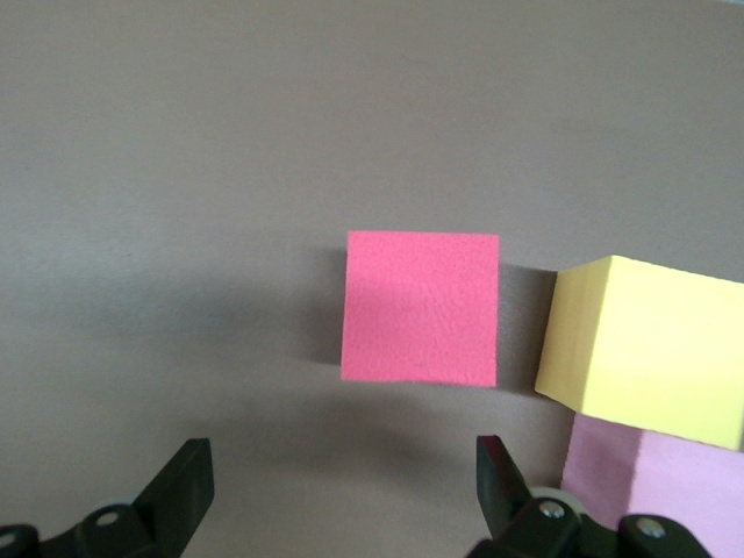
Q1. With the camera turning leftward, would whatever is at the centre of the current view leave the shot earlier or later than the yellow cube at (644, 348)?
1: later
2: earlier
A1. 1: later

Q2. Suppose a robot drags the yellow cube at (644, 348) a little to the right. Relative to the image, is that toward the centre or away from the centre?
1: away from the centre
2: toward the centre
A2. 1: away from the centre

